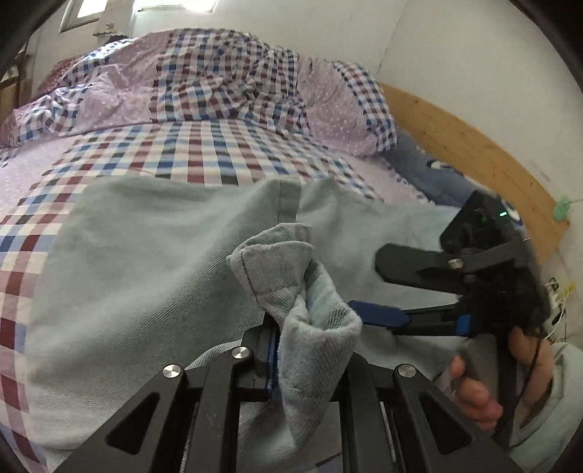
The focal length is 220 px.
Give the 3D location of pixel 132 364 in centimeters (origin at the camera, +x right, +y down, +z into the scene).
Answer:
(-9.2, 6.6, 9.6)

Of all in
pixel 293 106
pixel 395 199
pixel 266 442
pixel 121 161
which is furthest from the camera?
pixel 293 106

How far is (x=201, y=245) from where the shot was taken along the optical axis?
0.17 m

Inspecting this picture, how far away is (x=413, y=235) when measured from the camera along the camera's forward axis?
0.34 metres

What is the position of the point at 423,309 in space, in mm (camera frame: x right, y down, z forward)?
(119, 50, 166)

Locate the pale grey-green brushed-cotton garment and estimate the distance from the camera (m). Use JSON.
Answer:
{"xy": [145, 262], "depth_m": 0.144}

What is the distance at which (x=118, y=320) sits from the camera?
0.11m

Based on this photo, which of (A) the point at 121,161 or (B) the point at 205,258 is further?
(A) the point at 121,161

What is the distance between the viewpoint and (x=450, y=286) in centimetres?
8.5

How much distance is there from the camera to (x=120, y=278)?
12.6cm

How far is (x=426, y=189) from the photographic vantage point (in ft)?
2.23

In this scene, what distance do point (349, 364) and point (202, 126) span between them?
576 millimetres

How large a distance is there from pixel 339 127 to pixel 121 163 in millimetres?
704

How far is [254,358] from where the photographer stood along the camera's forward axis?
0.259 ft

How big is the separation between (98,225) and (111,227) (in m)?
0.01

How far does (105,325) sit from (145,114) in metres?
0.56

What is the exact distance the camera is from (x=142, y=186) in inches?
7.29

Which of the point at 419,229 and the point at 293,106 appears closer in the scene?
the point at 419,229
